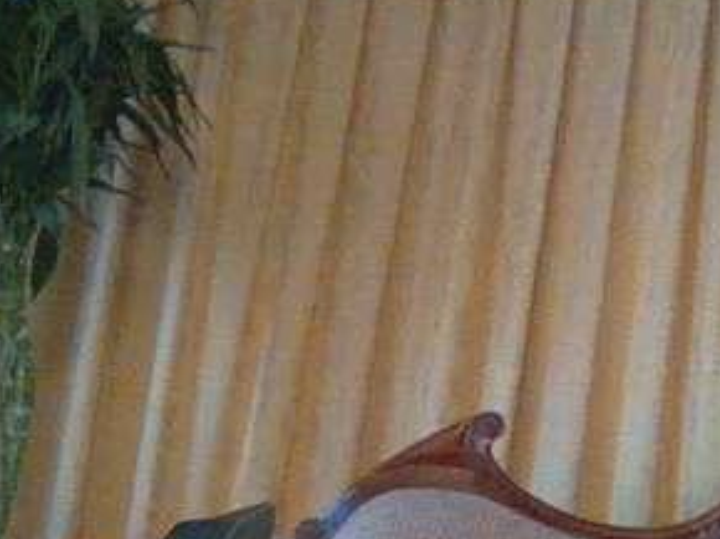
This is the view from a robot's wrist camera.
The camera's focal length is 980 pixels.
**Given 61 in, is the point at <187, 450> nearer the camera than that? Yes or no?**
no

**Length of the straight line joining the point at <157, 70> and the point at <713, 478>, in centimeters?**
159.1 cm

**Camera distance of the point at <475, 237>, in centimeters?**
246.5 cm

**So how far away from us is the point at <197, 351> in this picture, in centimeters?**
253.2 cm

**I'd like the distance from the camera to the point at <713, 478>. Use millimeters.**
2308 mm

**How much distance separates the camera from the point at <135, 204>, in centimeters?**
258.9 cm

